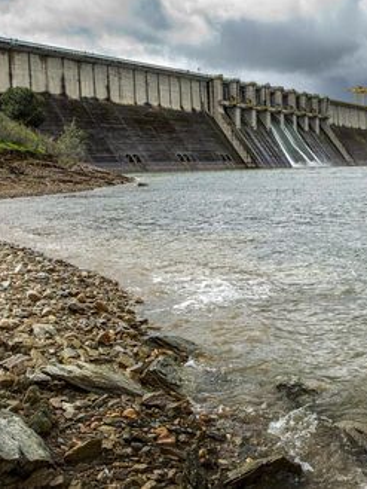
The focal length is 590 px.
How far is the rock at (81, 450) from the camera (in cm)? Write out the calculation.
Edges: (63, 458), (102, 445)
Real size ~ 30.0 cm
Size in pixels = sqrt((102 - 63)**2 + (458 - 445)**2) = 41 px
Depth = focal length * real size / size in pixels = 590 * 30.0 / 41 = 431.7 cm
